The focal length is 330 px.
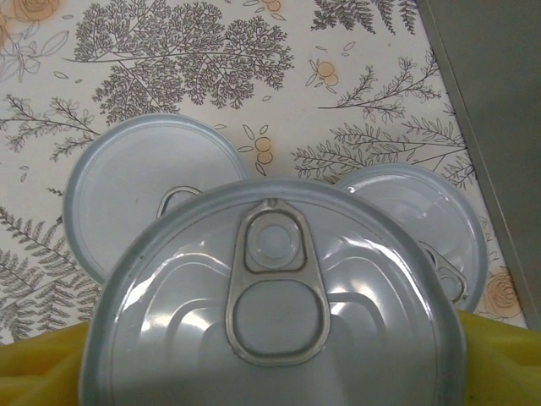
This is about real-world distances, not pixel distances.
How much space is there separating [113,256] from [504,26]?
0.664 feet

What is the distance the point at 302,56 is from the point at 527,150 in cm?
13.3

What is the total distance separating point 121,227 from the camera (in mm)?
128

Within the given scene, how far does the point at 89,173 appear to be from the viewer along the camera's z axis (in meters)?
0.129

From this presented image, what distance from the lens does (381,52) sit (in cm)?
20.5

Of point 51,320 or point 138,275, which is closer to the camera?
point 138,275

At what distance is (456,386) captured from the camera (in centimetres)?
6.9

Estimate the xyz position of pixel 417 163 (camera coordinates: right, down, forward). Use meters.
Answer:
(0.087, -0.024, 0.198)

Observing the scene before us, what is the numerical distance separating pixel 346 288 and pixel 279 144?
5.40 inches

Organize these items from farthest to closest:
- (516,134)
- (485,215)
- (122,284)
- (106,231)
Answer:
1. (485,215)
2. (516,134)
3. (106,231)
4. (122,284)

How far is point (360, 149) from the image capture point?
198mm

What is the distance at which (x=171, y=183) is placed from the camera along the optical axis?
130 mm

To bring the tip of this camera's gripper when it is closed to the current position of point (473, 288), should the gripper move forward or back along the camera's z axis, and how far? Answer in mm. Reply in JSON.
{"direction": "forward", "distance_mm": 38}

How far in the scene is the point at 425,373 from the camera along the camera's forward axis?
0.225 ft

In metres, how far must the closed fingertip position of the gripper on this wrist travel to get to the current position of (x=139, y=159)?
0.084

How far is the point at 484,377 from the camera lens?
62 mm

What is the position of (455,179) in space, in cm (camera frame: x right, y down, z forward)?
(11.0, -1.4, 19.8)

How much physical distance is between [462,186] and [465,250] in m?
0.081

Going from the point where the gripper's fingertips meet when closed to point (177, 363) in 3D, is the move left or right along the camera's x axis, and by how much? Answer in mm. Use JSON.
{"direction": "left", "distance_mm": 21}

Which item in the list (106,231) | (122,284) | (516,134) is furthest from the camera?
(516,134)

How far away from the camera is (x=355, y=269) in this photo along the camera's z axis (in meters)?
0.071

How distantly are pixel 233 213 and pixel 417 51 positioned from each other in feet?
0.643

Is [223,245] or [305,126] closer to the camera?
[223,245]

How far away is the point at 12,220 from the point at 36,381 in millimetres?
165

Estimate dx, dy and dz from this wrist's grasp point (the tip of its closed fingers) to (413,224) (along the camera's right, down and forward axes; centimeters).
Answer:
(5.5, -2.6, 3.9)

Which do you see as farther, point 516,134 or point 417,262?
point 516,134

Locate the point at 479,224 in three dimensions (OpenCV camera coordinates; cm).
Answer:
(8.5, 0.9, 13.4)
